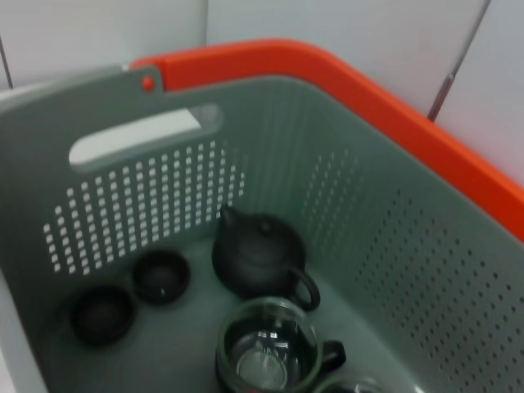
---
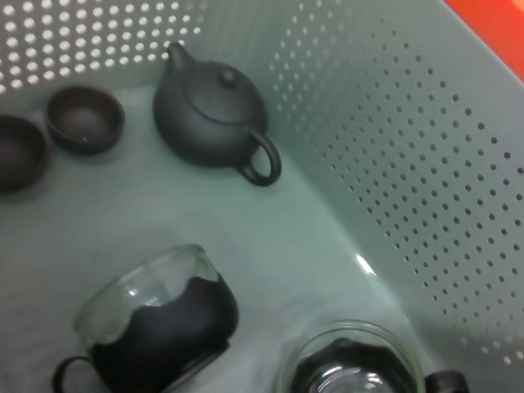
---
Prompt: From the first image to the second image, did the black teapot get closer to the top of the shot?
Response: yes

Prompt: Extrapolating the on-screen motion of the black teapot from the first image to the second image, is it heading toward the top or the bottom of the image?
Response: the top

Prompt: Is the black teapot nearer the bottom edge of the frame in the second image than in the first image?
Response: no

